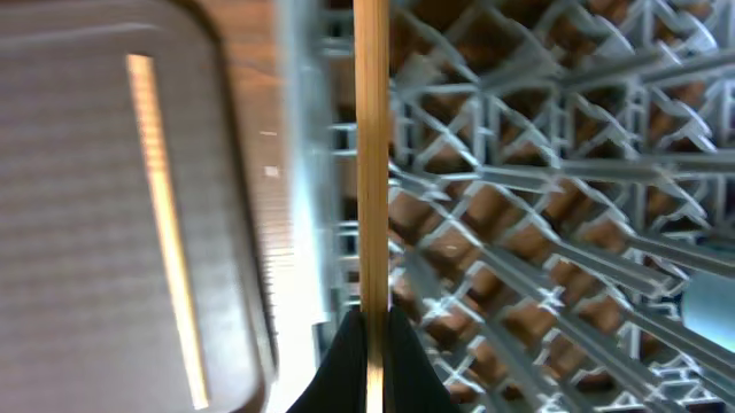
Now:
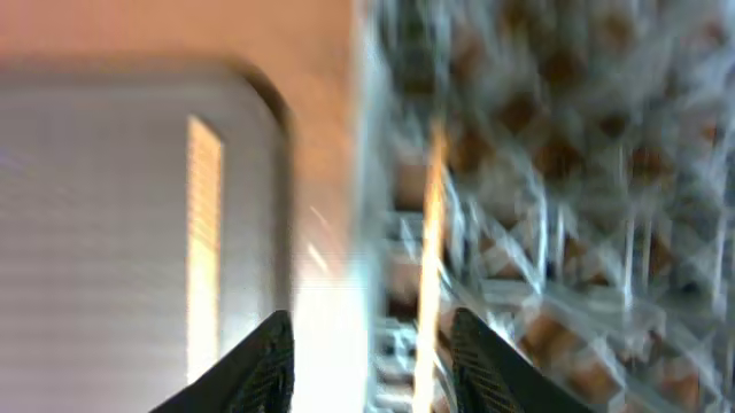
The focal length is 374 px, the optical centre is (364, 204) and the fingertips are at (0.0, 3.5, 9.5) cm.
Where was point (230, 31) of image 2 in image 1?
out of view
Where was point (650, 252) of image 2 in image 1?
[574, 126]
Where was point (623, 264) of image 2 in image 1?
[549, 143]
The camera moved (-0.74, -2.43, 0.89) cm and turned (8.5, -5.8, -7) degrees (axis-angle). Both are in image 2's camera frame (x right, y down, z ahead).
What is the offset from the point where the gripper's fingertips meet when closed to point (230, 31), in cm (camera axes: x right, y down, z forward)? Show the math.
Match in image 1: out of view, so can't triangulate
Depth by eye: about 24.9 cm
Right of the camera: about -9.0 cm
Down from the camera: about -11.7 cm
Offset = (right, down, depth) - fingertips = (-9.0, -11.7, 24.9) - (0.0, 3.5, 9.5) = (-9.0, -15.2, 15.4) cm
Is that point where the fingertips would close? no
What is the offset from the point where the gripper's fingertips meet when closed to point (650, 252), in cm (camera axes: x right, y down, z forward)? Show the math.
Match in image 1: (574, 126)
Lens distortion: small
Without the rotation = (574, 126) rotated by (-8.5, 5.8, 7) degrees = (628, 209)
Disparity in y = 209 - 252 = -43 px
Pixels from centre = 209 - 204 = 5 px
Depth = (focal length * move down - pixels from centre * move ahead) / disparity = (374 * (-2.43) - 5 * 0.89) / (-43) = (-908.82 - 4.45) / (-43) = -913.27 / (-43) = 21.2 cm
Right of the camera: about 16.5 cm
Down from the camera: about 2.8 cm
Offset = (right, down, depth) - fingertips = (16.5, 2.8, 21.2) - (0.0, 3.5, 9.5) = (16.5, -0.7, 11.7) cm
Is that point where the fingertips would close? no
